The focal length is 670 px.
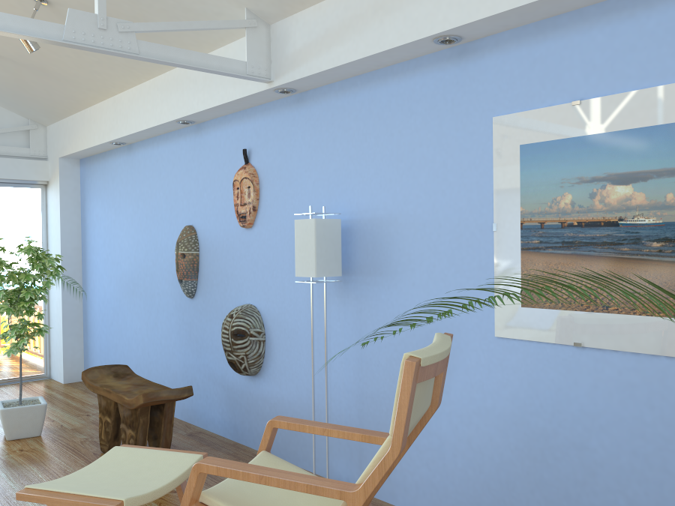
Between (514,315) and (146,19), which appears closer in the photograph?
(514,315)

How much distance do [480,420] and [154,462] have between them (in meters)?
1.41

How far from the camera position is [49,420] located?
513 cm

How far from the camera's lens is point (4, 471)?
156 inches

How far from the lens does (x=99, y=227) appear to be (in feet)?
20.5

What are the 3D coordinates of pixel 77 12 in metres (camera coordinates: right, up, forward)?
(-1.18, 1.10, 3.05)

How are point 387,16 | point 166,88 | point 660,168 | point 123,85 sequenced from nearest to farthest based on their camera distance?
point 660,168 < point 387,16 < point 166,88 < point 123,85

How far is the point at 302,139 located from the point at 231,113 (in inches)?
32.3

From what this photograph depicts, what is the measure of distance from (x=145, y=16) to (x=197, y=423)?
2.81 meters

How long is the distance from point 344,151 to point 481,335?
128 centimetres

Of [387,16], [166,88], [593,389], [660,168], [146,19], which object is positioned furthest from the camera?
[166,88]

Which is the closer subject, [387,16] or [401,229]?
[387,16]

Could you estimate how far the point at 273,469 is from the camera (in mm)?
2156

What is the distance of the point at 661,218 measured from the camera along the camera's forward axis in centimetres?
229

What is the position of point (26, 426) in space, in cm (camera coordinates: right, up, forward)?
(-215, -120, 463)

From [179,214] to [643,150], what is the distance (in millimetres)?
3527

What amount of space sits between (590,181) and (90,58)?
3.78 m

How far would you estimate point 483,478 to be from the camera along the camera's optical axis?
2906 millimetres

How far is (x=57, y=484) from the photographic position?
100 inches

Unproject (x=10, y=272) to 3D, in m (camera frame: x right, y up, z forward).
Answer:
(-2.32, -0.14, 4.77)

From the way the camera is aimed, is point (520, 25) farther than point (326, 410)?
No

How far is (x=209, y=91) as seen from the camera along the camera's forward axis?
426cm

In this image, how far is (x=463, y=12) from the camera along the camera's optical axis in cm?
270
